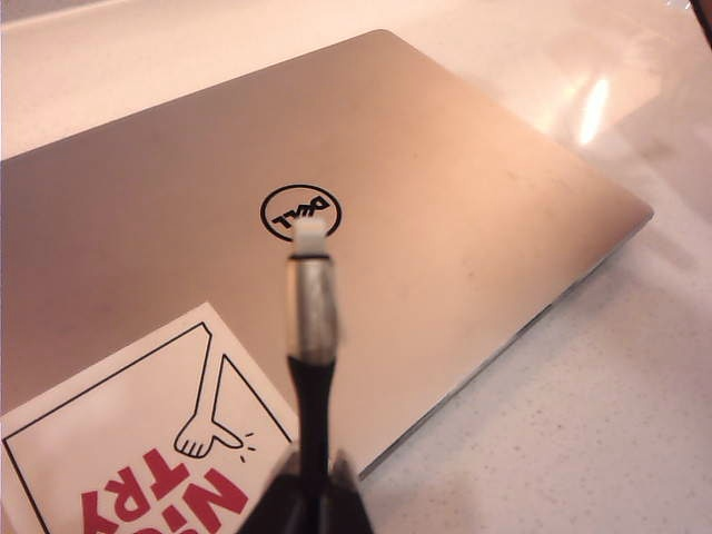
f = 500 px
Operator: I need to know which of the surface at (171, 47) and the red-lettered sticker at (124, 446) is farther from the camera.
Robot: surface at (171, 47)
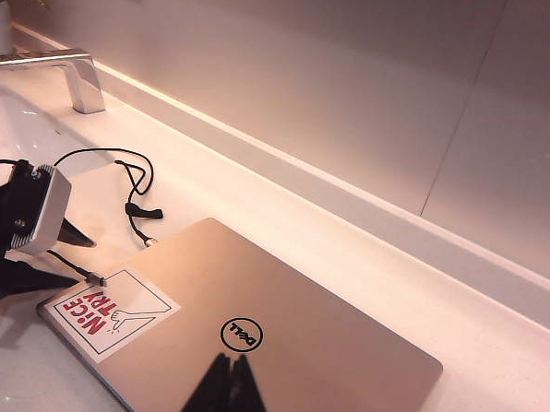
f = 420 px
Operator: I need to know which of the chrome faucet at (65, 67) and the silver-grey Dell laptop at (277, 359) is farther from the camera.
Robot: chrome faucet
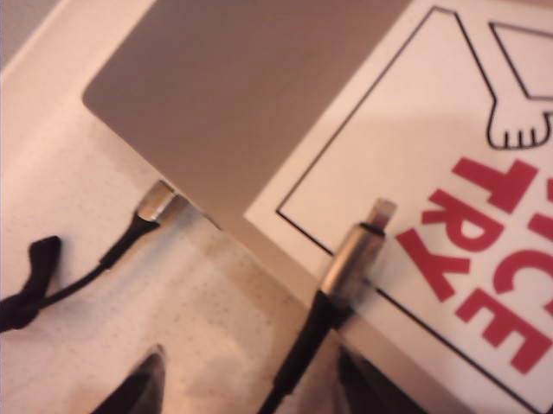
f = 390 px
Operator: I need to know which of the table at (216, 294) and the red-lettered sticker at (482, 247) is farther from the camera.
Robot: table
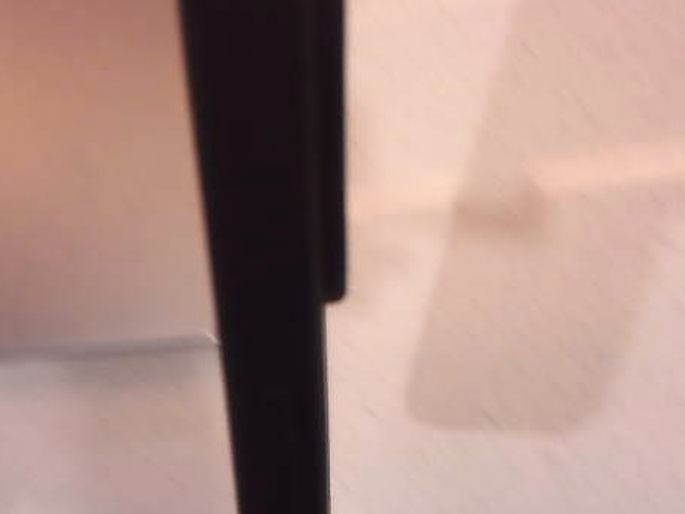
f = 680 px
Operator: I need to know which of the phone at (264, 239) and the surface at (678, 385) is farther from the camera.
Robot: surface at (678, 385)
